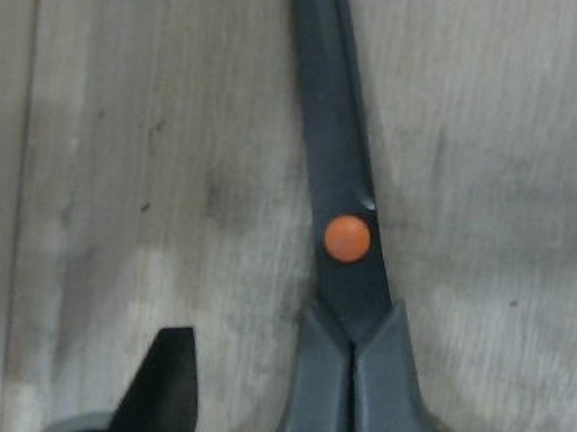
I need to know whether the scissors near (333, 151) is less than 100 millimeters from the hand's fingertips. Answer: yes
